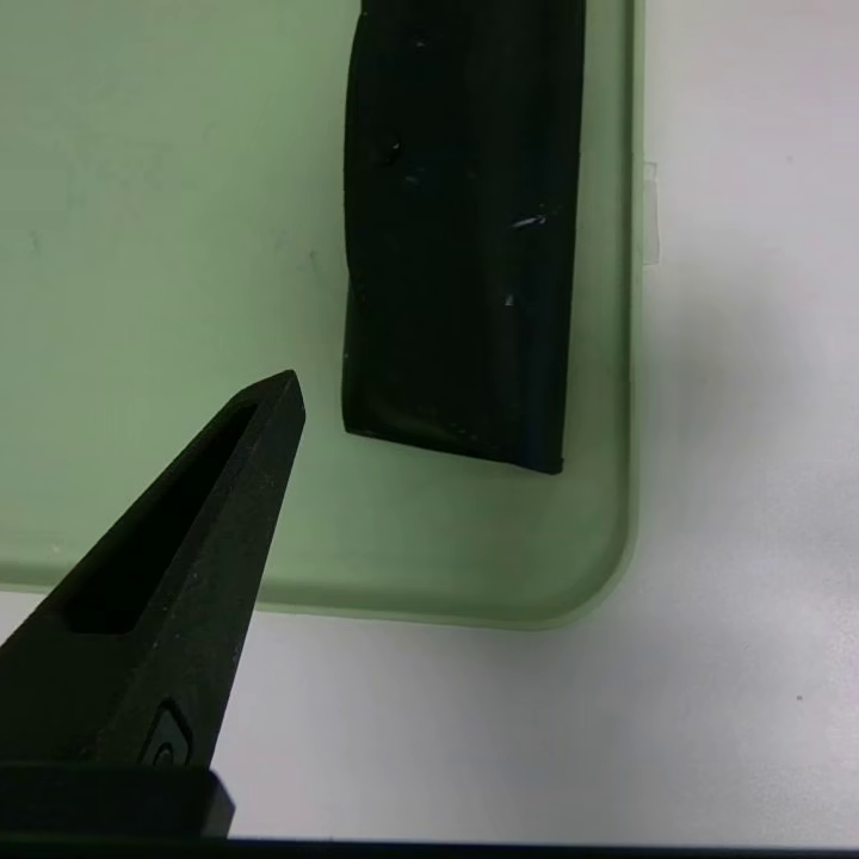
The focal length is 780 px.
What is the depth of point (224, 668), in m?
0.089
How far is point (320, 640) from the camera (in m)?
0.260
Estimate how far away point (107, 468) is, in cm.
27.5
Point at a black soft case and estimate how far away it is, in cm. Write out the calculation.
Location: (459, 228)
Edge pixels: (345, 227), (575, 237)
Span in the image = sqrt((575 - 345)^2 + (237 - 227)^2) = 230 px
Real span ≈ 6.6 cm
Depth = focal length * real span / span in the image = 780 * 6.6 / 230 = 22.4 cm
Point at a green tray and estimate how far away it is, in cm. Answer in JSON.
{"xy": [1, 298], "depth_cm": 28.4}
